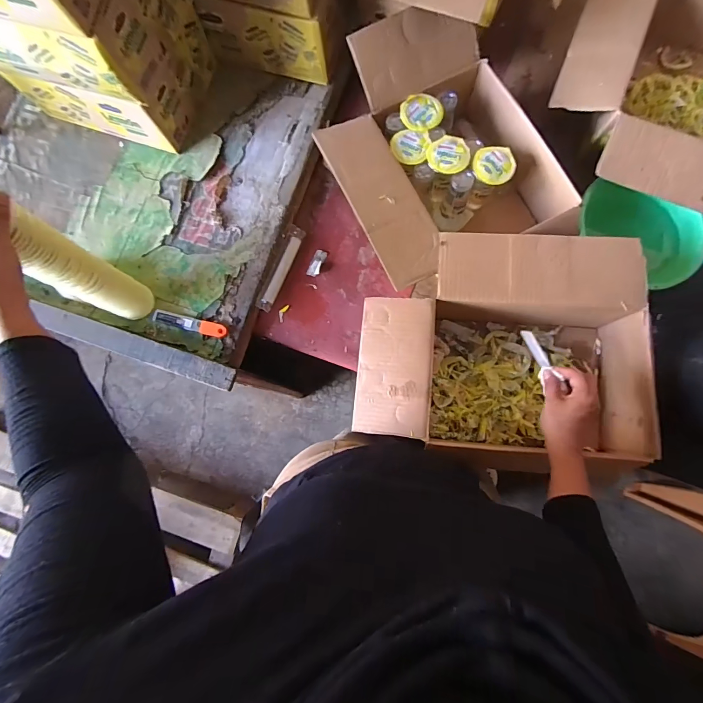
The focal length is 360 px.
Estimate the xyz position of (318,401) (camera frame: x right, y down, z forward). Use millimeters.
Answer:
(-127, 192, 1390)

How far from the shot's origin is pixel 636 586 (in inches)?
49.16

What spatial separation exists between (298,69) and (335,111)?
0.348ft

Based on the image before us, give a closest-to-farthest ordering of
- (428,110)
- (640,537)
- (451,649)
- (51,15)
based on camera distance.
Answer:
(451,649)
(51,15)
(428,110)
(640,537)

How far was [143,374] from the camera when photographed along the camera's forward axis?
1.395 m

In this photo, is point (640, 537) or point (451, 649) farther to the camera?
point (640, 537)

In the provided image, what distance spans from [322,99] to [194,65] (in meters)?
0.264

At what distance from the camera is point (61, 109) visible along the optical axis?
74.4 cm

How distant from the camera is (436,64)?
0.654m

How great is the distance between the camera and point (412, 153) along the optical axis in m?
0.657

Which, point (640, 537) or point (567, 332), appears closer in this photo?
point (567, 332)

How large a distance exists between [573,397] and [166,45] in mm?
904

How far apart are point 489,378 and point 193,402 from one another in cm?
113.0

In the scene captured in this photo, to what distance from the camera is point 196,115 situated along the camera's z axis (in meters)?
0.789

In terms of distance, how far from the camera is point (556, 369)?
54.1 cm

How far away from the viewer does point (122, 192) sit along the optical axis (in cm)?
76.9

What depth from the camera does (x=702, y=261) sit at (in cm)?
62.9

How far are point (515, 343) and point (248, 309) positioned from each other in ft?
1.707

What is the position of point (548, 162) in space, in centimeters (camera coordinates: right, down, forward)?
(34.6, -33.3, 63.8)

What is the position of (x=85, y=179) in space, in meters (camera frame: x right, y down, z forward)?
(-0.571, -0.369, 0.781)

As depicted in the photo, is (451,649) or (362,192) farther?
(362,192)

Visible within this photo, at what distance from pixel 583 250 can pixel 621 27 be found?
0.432 meters

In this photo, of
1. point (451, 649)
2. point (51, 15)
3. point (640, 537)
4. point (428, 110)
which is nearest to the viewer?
point (451, 649)
